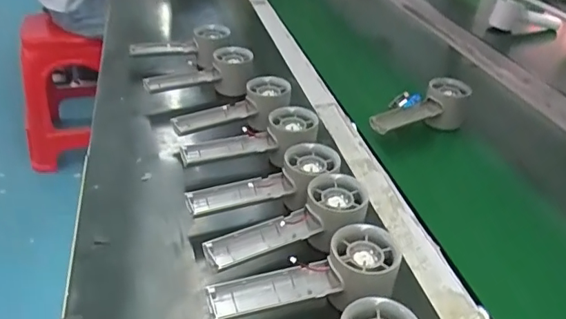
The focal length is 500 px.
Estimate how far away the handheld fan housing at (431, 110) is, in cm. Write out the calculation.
Edge pixels: (369, 117), (466, 111)
Actual span ≈ 13.3 cm
Span in the image = √((466 - 369)² + (117 - 111)²) = 97 px
Depth = focal length × actual span / span in the image = 500 × 13.3 / 97 = 68.6 cm
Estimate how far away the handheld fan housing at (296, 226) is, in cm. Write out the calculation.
Edge pixels: (208, 262), (362, 187)
Actual span ≈ 16.0 cm
Span in the image = √((362 - 208)² + (262 - 187)²) = 171 px
Depth = focal length × actual span / span in the image = 500 × 16.0 / 171 = 46.8 cm
